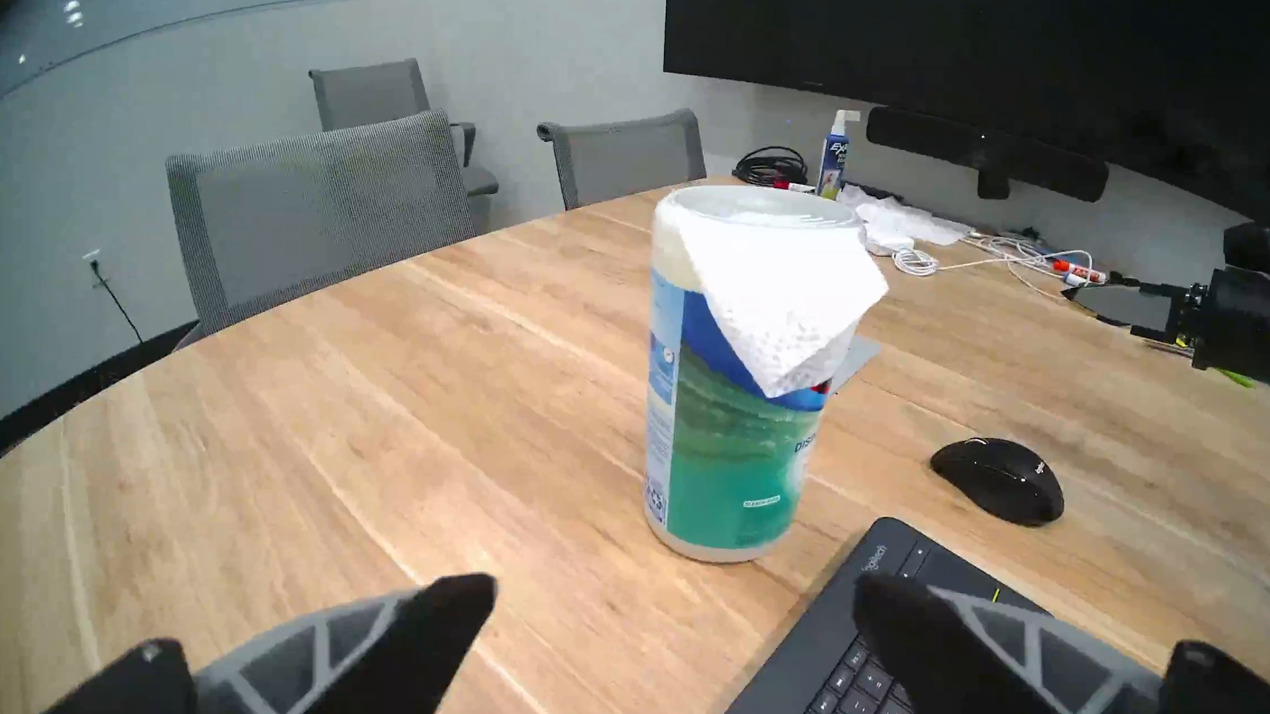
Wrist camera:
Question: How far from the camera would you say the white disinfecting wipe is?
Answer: 22.1 centimeters.

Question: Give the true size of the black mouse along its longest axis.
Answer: 9.6 centimeters.

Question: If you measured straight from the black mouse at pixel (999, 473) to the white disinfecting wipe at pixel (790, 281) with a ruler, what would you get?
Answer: 28.3 centimeters.

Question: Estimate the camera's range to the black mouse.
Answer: 40.1 centimeters.

